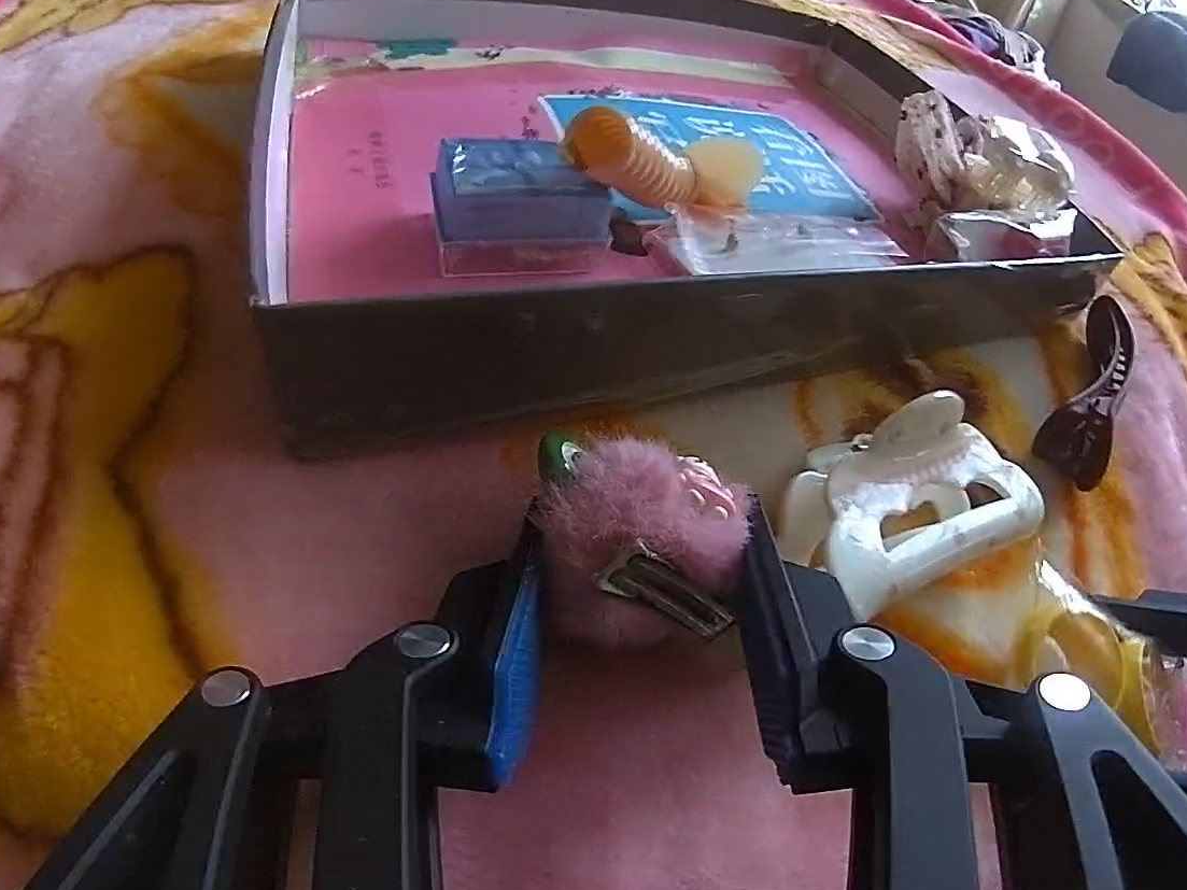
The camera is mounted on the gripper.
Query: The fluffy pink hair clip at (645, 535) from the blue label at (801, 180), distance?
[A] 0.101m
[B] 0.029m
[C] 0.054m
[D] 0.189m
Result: [D] 0.189m
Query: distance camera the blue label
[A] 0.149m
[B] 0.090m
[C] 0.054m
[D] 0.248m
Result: [D] 0.248m
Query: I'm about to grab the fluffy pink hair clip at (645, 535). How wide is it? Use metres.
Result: 0.032m
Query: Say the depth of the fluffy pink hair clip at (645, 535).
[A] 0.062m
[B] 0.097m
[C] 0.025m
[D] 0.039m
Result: [B] 0.097m
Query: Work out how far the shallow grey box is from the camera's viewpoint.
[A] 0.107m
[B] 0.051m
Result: [A] 0.107m
